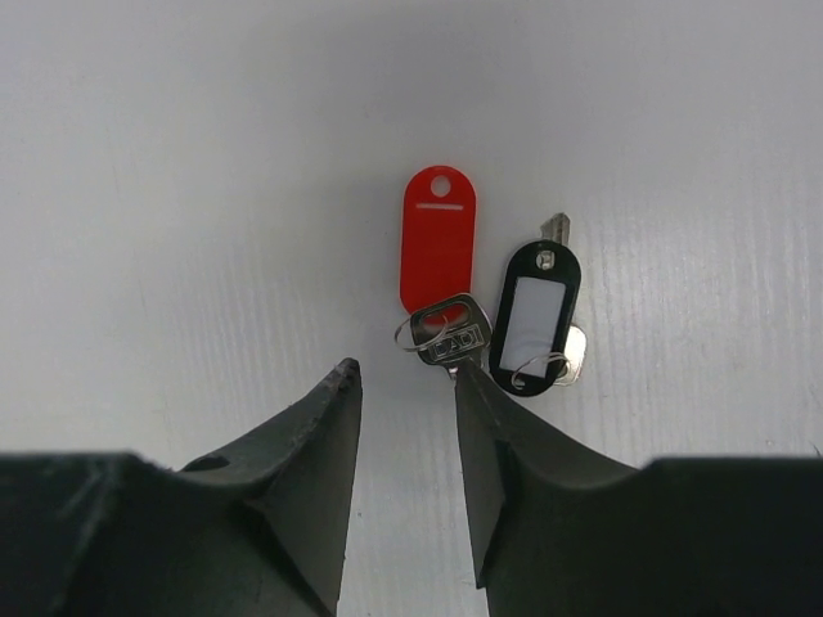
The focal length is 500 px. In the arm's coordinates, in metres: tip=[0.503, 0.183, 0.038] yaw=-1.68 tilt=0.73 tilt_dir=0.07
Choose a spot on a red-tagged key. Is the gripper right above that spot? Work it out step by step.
Red-tagged key: pixel (439, 202)
Spot straight below the gripper: (416, 358)
Offset right in the picture ≈ 0.007 m
Offset up in the picture ≈ 0.050 m
Picture right, in the arm's axes = (cos(yaw), sin(yaw)) = (cos(-1.68), sin(-1.68)) = (-0.109, -0.994)
Picture up, in the arm's axes = (-sin(yaw), cos(yaw)) = (0.994, -0.109)
Move = offset right × picture right + offset up × picture up = 0.007 × (-0.109, -0.994) + 0.050 × (0.994, -0.109) = (0.049, -0.012) m
New position = tip + move = (0.503, 0.183) + (0.049, -0.012) = (0.552, 0.171) m
Distance to move = √(0.049² + (-0.012)²) = 0.050 m
Lined up (within 0.02 m)? 0.050 ≥ 0.02, so no
